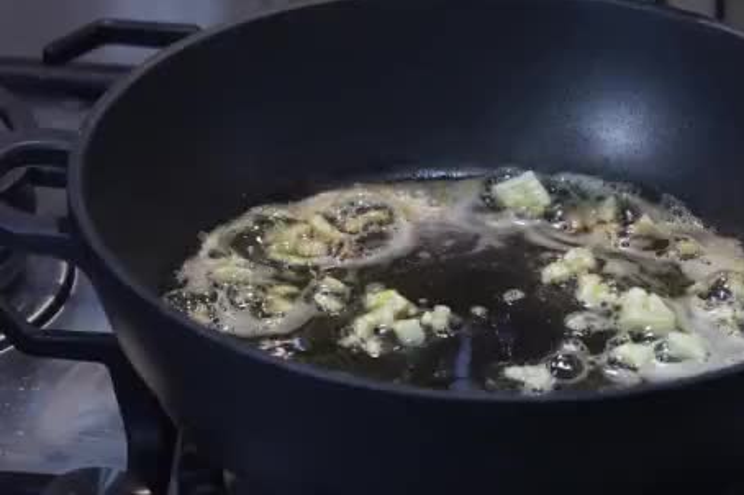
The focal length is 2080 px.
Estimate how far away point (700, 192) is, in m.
0.822
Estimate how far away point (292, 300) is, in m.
0.764
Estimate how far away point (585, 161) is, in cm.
84.7
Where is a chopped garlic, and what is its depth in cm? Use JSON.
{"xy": [523, 194], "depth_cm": 82.4}
